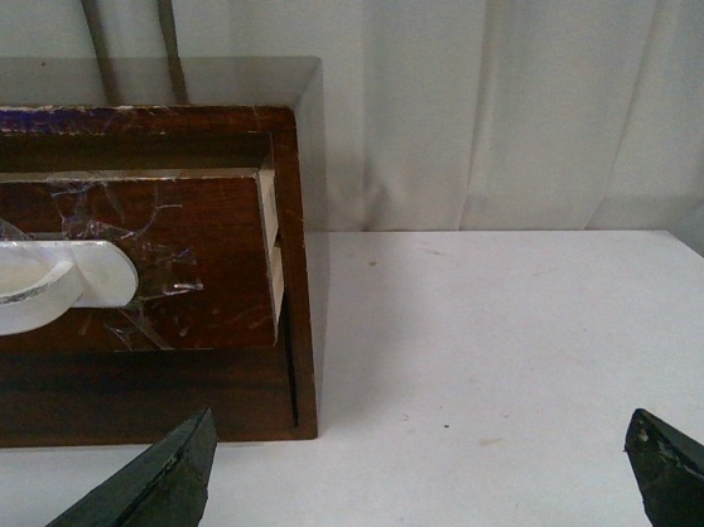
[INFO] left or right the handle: Left.
